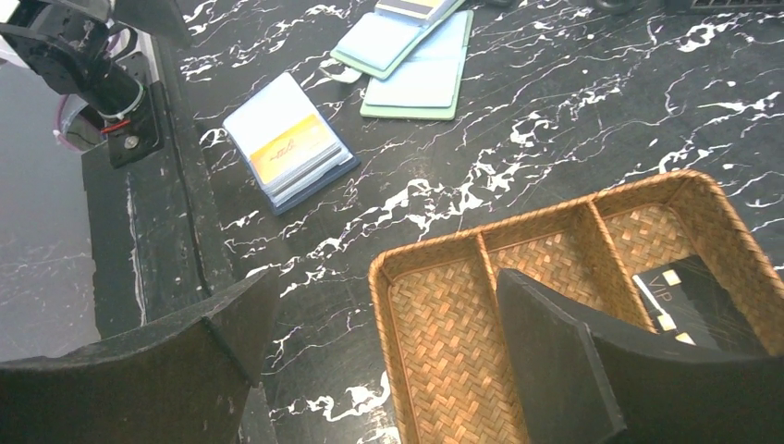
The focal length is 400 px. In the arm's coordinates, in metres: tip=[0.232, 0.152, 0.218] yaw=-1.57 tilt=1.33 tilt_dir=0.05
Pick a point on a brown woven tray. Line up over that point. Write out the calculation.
Brown woven tray: pixel (471, 412)
Spot straight below the gripper: (429, 354)
Offset right in the image ≈ 0.030 m
Offset up in the image ≈ -0.044 m
Image right, in the arm's axes = (cos(yaw), sin(yaw)) = (cos(-1.57), sin(-1.57)) = (0.001, -1.000)
Image up, in the arm's axes = (-sin(yaw), cos(yaw)) = (1.000, 0.001)
Move = offset right * image right + offset up * image up = 0.030 * (0.001, -1.000) + (-0.044) * (1.000, 0.001) = (-0.044, -0.030) m
New position = tip + move = (0.232, 0.152) + (-0.044, -0.030) = (0.188, 0.122) m
Length of the move = sqrt((-0.044)^2 + (-0.030)^2) = 0.053 m
Lined up before the move (within 0.02 m)? 0.053 >= 0.02, so no
